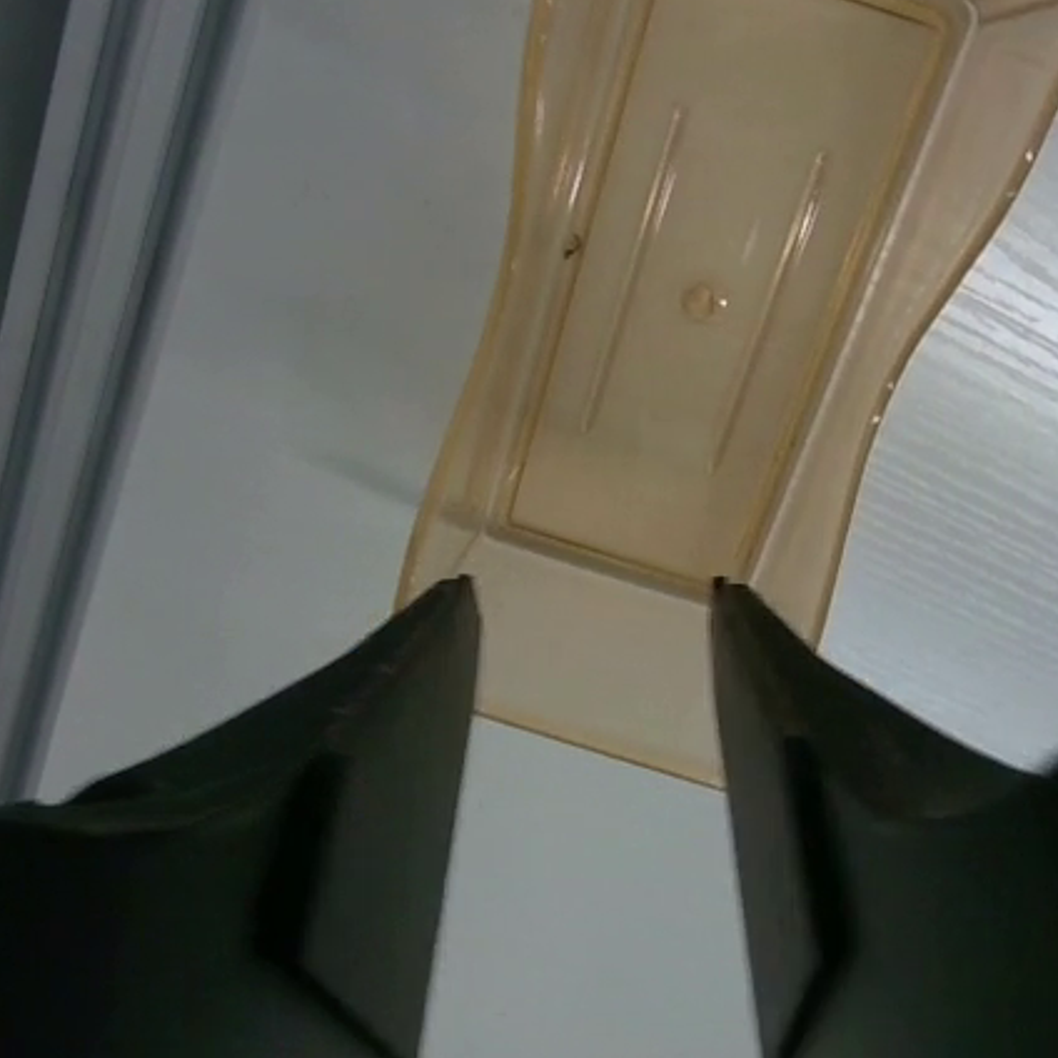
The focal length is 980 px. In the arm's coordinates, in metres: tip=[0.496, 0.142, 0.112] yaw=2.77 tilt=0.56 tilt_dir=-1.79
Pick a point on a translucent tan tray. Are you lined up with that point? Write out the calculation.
Translucent tan tray: at (792, 81)
Spot straight below the gripper: (640, 435)
Error right in the picture: about 0.033 m
Error up in the picture: about 0.080 m
Picture right, in the arm's axes = (cos(yaw), sin(yaw)) = (cos(2.77), sin(2.77)) = (-0.932, 0.363)
Picture up, in the arm's axes = (-sin(yaw), cos(yaw)) = (-0.363, -0.932)
Move = error right * picture right + error up * picture up = 0.033 * (-0.932, 0.363) + 0.080 * (-0.363, -0.932) = (-0.060, -0.063) m
New position = tip + move = (0.496, 0.142) + (-0.060, -0.063) = (0.436, 0.079) m
Length of the move = sqrt((-0.060)^2 + (-0.063)^2) = 0.087 m
Lined up (within 0.02 m)? 0.087 >= 0.02, so no
